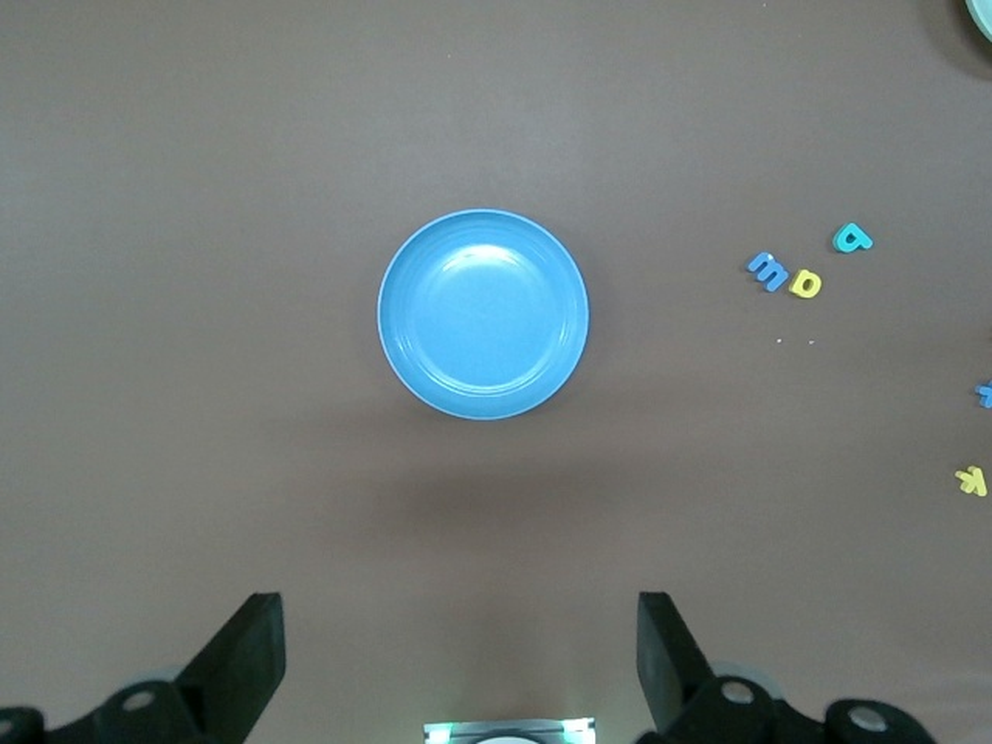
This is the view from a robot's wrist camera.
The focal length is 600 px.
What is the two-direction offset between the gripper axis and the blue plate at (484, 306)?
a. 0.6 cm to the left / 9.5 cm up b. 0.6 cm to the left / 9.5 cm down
a.
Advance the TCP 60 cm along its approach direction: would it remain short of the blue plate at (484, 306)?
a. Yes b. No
b.
